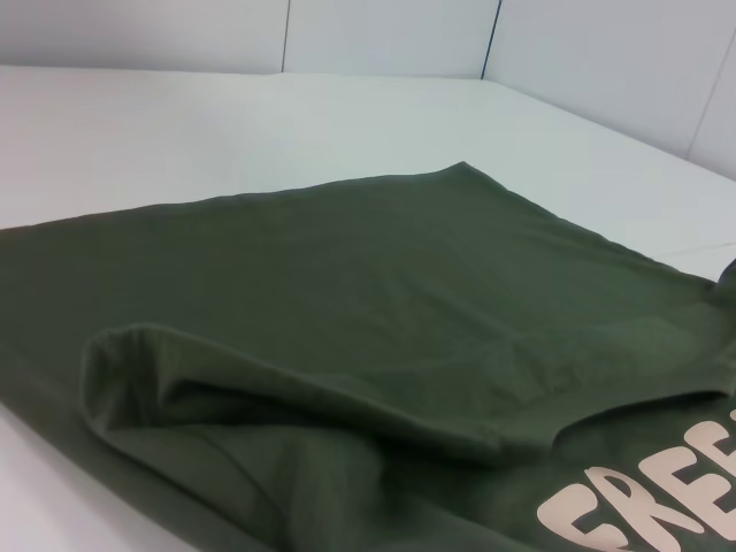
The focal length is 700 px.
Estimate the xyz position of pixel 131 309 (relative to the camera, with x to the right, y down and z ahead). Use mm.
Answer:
(-128, 16, 393)

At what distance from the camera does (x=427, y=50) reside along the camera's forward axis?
3.591 ft

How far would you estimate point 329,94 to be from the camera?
911 mm

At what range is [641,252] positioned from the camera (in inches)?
23.90

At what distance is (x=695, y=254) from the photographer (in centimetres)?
62.4

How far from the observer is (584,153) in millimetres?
872

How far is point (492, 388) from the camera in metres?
0.380

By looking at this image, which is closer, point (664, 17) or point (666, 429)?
point (666, 429)

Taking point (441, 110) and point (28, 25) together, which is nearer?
point (28, 25)

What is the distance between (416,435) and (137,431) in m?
0.120

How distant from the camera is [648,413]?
383mm

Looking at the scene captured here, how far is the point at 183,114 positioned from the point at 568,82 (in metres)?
0.614

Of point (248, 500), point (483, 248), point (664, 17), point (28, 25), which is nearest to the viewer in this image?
point (248, 500)

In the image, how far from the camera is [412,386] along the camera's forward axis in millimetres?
370

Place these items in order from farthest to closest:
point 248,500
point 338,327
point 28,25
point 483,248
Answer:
point 28,25 → point 483,248 → point 338,327 → point 248,500

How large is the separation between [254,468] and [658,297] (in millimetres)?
357

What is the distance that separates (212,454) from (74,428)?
0.212ft

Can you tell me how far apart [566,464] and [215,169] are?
396 millimetres

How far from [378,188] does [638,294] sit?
0.240 meters

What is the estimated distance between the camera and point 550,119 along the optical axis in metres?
1.007

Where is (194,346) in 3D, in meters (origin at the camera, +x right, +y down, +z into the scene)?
(-0.072, 0.029, 0.307)

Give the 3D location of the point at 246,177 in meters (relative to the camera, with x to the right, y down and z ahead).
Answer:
(-0.097, -0.088, 0.601)

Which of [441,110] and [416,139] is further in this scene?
[441,110]
